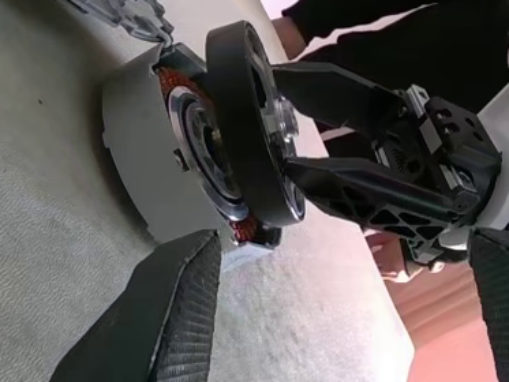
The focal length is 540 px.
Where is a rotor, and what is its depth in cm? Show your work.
Position in the image: (244, 127)
Endpoints: (225, 25), (288, 224)
Apparent size = sqrt((288 - 225)^2 + (224 - 25)^2) = 209 px
Real size: about 8.5 cm
Depth = focal length * real size / apparent size = 540 * 8.5 / 209 = 22.0 cm
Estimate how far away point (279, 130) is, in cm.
21.9
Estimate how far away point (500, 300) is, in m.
0.09
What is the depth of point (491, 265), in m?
0.10
